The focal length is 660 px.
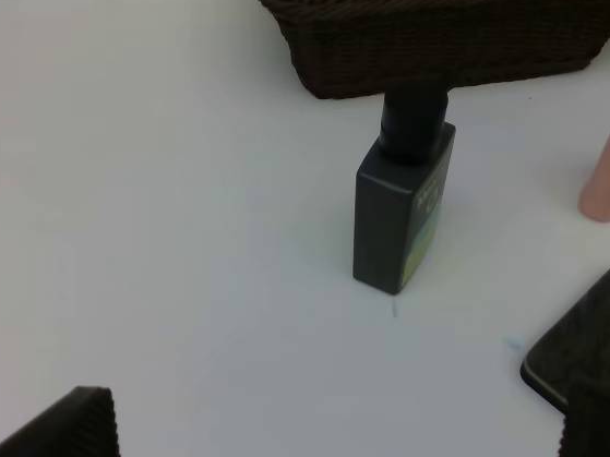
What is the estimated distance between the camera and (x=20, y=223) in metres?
0.470

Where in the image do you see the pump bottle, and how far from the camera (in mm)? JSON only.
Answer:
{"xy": [403, 205], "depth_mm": 345}

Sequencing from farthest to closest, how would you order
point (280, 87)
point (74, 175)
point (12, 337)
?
point (280, 87), point (74, 175), point (12, 337)

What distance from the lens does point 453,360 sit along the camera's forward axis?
0.398 meters

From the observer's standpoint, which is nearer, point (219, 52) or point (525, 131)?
point (525, 131)

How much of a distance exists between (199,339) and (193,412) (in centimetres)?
4.7

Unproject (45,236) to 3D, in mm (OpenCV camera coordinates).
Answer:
(-179, 5, 463)

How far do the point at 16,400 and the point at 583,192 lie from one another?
15.25 inches

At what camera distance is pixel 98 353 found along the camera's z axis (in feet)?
1.335

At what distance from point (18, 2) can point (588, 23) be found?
0.498 m

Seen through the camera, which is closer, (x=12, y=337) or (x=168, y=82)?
(x=12, y=337)

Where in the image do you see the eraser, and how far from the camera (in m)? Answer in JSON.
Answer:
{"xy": [599, 343], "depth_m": 0.384}

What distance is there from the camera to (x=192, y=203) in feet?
1.567

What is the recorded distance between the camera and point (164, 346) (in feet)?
1.342

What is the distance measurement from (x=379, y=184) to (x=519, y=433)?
0.530ft

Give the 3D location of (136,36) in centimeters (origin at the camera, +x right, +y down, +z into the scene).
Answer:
(-14.8, -16.9, 59.3)

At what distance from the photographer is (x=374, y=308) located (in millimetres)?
421

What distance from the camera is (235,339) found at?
0.410 metres

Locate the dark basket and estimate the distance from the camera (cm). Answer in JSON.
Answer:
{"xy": [446, 41], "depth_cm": 50.1}

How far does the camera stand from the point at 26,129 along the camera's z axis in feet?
1.729
